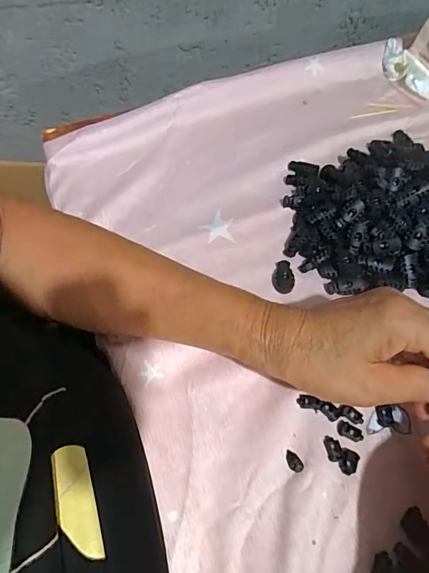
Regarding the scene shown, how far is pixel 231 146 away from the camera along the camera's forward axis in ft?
1.452

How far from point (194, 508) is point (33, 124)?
2.594ft

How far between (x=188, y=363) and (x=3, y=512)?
16.8cm

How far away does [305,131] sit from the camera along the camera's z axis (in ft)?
1.519

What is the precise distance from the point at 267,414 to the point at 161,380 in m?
0.081

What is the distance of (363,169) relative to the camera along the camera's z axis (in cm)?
40.9

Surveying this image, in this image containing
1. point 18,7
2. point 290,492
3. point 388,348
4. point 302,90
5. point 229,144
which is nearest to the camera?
point 388,348

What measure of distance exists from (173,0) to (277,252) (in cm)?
56.1

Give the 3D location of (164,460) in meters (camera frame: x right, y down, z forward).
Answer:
(-0.034, 0.118, 0.284)

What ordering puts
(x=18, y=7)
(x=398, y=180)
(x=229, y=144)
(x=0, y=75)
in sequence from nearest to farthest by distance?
(x=398, y=180) < (x=229, y=144) < (x=18, y=7) < (x=0, y=75)

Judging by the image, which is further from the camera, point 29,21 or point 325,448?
point 29,21

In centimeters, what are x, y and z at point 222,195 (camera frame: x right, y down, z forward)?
(0.7, -8.8, 41.1)

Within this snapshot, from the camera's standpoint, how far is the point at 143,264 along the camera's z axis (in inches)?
11.74

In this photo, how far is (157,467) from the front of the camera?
28.2 cm

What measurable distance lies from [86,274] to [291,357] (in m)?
0.148

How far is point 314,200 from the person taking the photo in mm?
393

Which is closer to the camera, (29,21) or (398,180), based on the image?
(398,180)

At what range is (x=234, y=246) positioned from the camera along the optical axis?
38.1 cm

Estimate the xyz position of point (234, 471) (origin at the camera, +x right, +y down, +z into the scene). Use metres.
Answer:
(0.013, 0.126, 0.287)

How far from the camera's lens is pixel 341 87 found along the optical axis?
0.503 metres

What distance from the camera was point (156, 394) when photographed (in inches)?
12.02

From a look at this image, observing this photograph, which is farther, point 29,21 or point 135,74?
point 135,74

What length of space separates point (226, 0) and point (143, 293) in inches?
25.97
